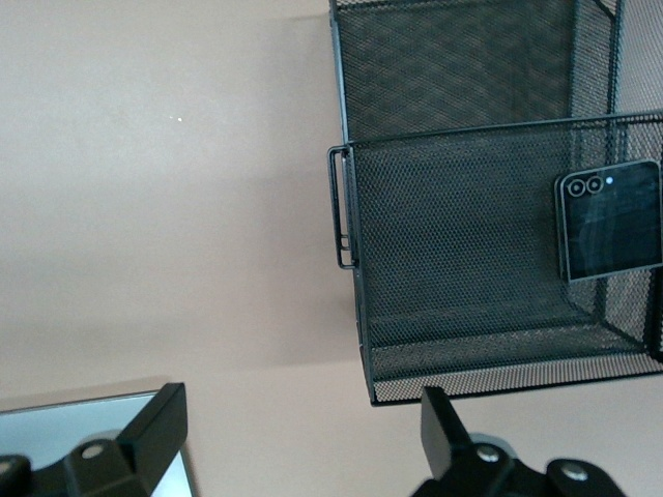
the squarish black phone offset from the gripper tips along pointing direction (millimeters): 135
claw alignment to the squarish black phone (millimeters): 215 right / 67 up
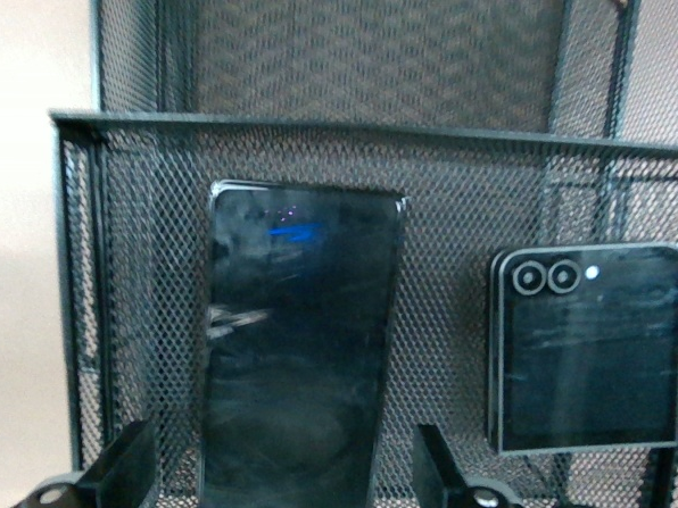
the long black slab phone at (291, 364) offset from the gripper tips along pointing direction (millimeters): 8
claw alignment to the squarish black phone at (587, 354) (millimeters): 115 right / 29 up
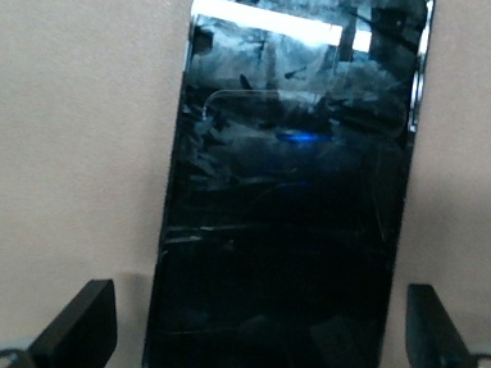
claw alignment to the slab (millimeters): 10 right / 40 up
